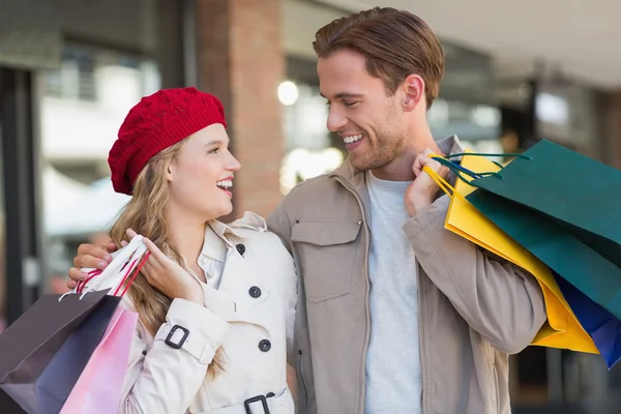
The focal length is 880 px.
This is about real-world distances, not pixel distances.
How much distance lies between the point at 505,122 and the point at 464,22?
4.52 meters

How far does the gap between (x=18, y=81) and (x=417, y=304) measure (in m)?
3.30

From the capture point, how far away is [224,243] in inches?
94.7

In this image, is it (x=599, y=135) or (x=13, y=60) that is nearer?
(x=13, y=60)

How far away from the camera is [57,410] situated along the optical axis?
1.85m

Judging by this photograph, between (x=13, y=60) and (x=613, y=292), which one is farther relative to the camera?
(x=13, y=60)

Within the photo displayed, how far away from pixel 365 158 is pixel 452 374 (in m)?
0.61

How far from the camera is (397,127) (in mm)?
2379

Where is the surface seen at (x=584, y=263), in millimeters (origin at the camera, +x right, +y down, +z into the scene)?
(653, 135, 2098)

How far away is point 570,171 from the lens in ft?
7.18

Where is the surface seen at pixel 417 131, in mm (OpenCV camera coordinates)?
(298, -209, 2443)

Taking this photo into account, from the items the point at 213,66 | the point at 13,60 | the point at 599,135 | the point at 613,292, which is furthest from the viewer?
the point at 599,135

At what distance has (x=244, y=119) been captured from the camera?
5.48 metres

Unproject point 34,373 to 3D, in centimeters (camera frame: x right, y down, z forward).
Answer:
(-58, 35, 185)

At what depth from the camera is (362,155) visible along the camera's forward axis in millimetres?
2367

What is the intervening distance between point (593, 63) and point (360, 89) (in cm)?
931

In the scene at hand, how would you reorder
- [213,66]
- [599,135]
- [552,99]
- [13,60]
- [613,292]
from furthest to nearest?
[599,135] → [552,99] → [213,66] → [13,60] → [613,292]

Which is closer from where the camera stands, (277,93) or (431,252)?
(431,252)

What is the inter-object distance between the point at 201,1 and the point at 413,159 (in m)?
3.46

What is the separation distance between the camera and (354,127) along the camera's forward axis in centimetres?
237

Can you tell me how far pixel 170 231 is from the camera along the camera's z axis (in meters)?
2.33

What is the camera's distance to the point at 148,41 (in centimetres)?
546

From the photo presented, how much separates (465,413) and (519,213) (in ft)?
1.78
